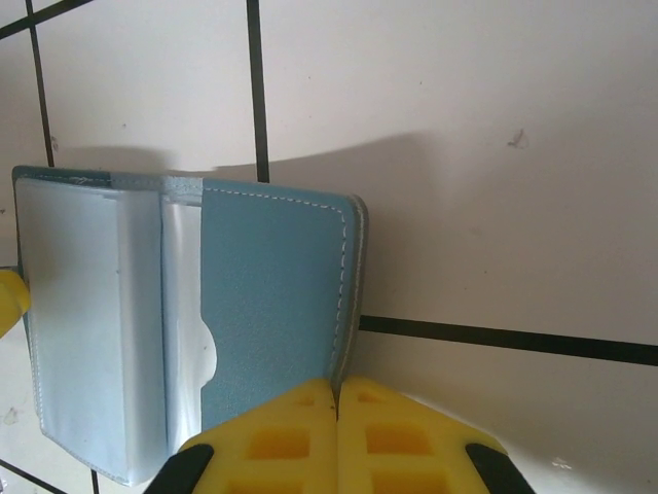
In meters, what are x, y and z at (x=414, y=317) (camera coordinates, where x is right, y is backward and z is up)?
(0.020, -0.095, -0.015)

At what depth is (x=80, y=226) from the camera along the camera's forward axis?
12.3 cm

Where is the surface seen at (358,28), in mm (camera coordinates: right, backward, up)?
(7, -91, 50)

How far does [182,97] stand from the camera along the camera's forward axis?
0.12 metres

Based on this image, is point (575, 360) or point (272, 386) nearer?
point (575, 360)

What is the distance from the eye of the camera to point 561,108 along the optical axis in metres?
0.08

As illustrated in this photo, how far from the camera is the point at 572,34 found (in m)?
0.07

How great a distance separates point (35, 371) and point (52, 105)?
0.10 meters

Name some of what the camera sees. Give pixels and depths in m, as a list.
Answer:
- teal cover (273,289): 0.101 m

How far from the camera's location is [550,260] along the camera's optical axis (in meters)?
0.08

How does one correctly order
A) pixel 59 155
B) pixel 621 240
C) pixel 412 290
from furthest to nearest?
pixel 59 155
pixel 412 290
pixel 621 240

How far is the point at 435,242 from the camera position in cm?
9.0

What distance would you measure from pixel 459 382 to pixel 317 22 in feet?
0.30

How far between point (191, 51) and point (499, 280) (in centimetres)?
10.2

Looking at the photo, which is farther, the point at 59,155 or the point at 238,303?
the point at 59,155

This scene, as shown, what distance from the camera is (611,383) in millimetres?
78

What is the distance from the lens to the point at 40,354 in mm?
148

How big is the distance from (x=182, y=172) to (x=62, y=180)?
4.9 cm
